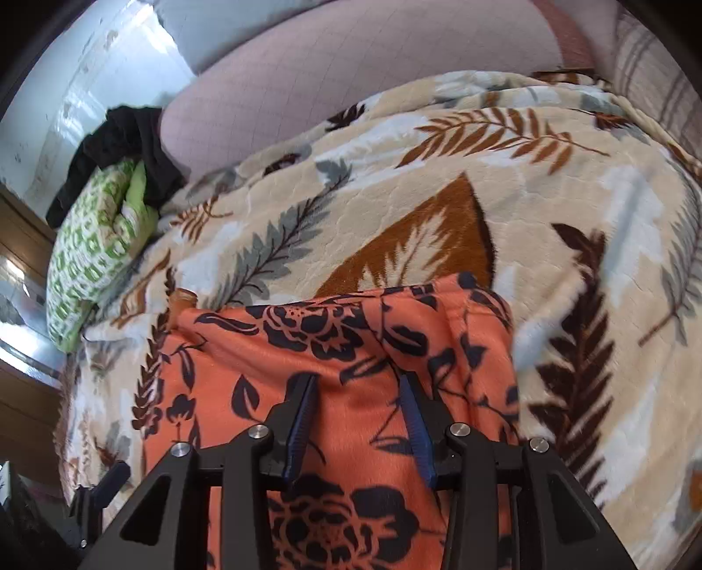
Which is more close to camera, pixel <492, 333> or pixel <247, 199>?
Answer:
Pixel <492, 333>.
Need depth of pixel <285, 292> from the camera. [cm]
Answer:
20.3 centimeters.
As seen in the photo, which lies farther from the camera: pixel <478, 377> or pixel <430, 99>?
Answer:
Pixel <430, 99>.
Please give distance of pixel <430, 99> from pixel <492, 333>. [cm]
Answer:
28.7 centimeters.
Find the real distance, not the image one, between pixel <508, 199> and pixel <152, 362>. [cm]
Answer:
38.1 centimeters.
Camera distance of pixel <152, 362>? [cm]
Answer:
24.3 centimeters.
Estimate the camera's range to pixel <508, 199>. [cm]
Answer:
15.6 centimeters.
